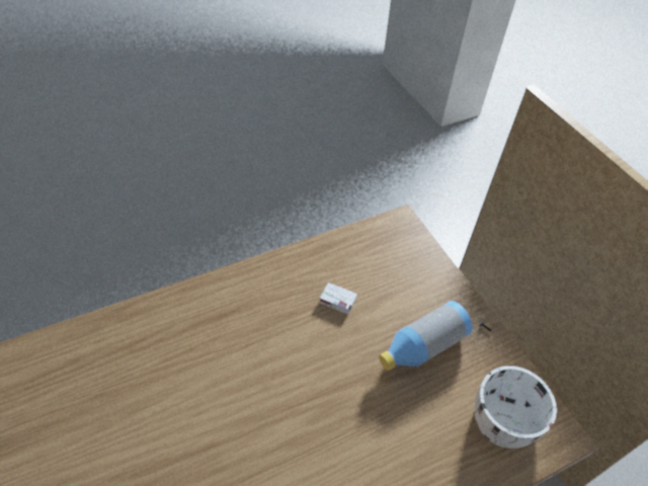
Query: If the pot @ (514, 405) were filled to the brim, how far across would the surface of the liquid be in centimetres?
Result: 11
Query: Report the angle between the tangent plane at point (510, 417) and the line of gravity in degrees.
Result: 90
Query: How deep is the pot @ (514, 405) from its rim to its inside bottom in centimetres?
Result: 7
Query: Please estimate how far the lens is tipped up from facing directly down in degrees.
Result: 40
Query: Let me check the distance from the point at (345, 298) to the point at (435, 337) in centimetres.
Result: 19
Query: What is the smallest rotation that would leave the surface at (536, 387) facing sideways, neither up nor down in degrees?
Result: 3
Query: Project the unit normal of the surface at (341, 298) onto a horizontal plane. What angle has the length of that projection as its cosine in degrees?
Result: 90
